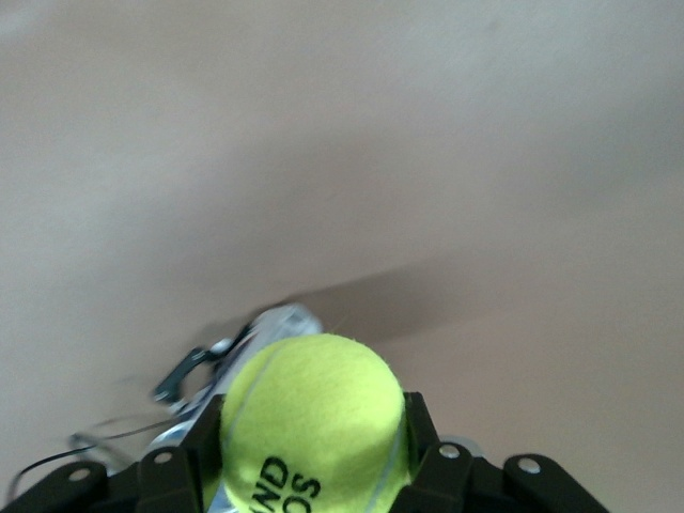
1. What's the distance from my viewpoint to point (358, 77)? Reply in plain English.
As far as I can tell, point (358, 77) is 14.3 inches from the camera.
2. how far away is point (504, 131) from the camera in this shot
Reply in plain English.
From the viewpoint of this photo, point (504, 131) is 14.5 inches away.
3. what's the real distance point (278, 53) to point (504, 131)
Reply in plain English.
distance from point (278, 53) to point (504, 131) is roughly 8.4 inches
